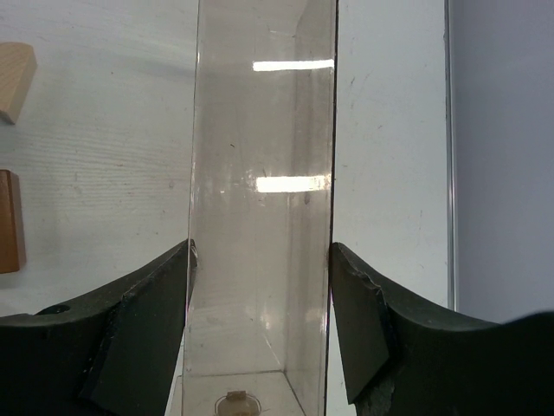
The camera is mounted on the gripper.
Query: From where this photo was taken, how far away is pixel (x=154, y=313)?
Result: 0.100 meters
Query: Checking: how far is pixel (x=124, y=224) from my camera right now?
Result: 0.253 meters
Query: Is pixel (x=447, y=79) nearer to the point the photo was taken from than pixel (x=361, y=19)?
Result: No
Query: Given pixel (x=67, y=87) and pixel (x=260, y=160), return the one closer to the camera.
Result: Pixel (x=260, y=160)
Query: Say the depth of pixel (x=233, y=74).
Result: 0.191 meters
Query: So how far is pixel (x=260, y=160) from pixel (x=67, y=87)?
Result: 0.158 meters
